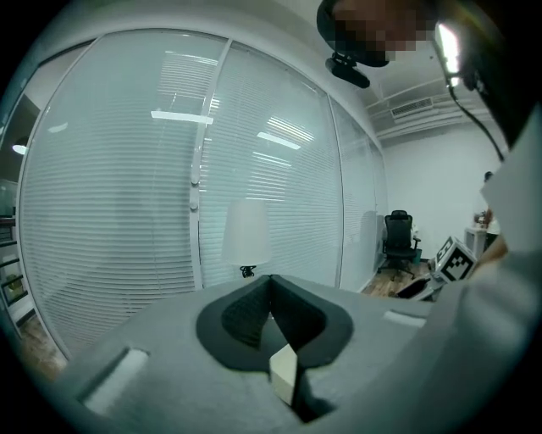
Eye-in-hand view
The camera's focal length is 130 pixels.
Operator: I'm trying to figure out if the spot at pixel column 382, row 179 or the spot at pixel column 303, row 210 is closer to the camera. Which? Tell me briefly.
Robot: Pretty sure it's the spot at pixel column 303, row 210.
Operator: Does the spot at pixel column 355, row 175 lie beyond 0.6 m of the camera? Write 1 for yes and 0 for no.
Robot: 1
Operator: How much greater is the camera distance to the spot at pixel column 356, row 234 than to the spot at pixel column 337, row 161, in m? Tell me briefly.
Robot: Close to 0.194 m.
